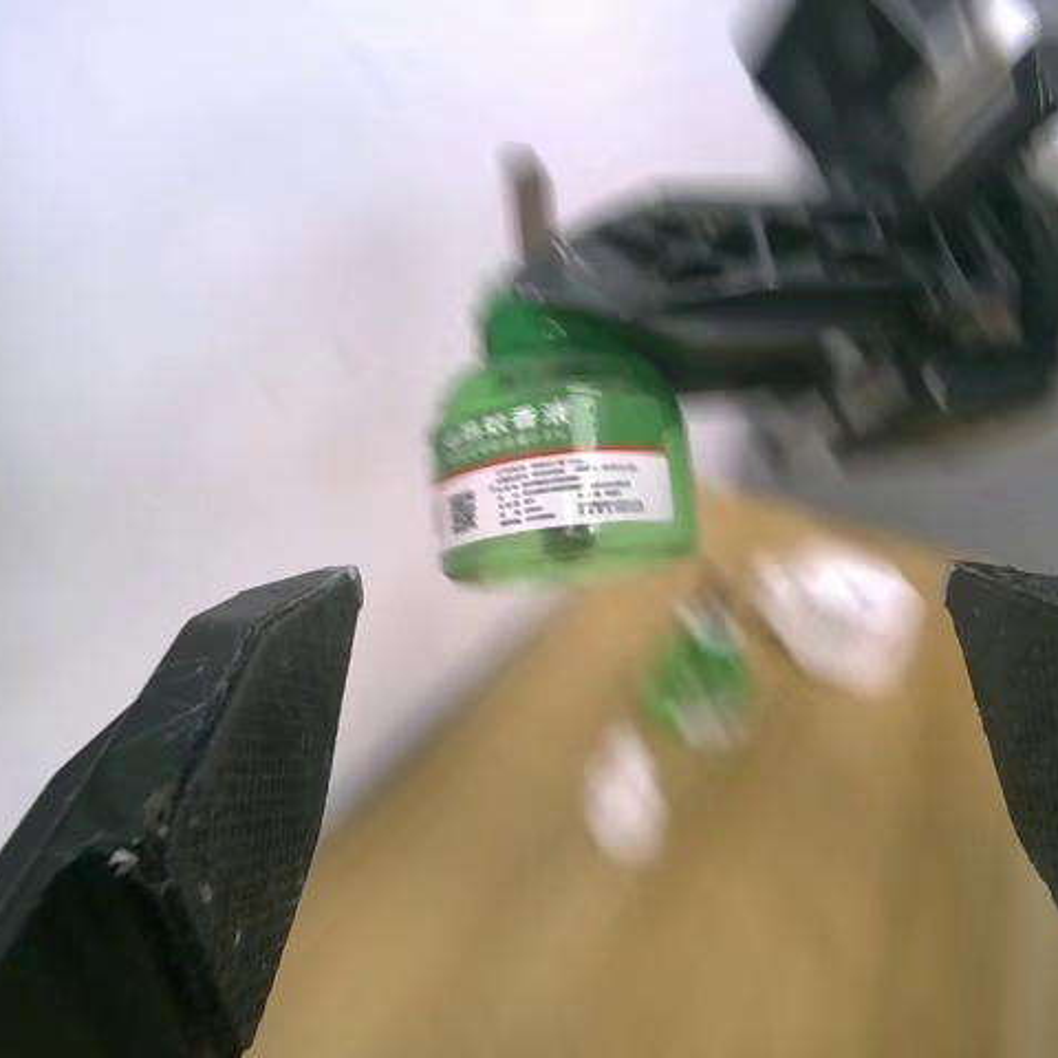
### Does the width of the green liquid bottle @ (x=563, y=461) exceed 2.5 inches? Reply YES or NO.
NO.

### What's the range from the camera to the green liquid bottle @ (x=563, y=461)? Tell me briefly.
The green liquid bottle @ (x=563, y=461) appears at a camera distance of 5.1 inches.

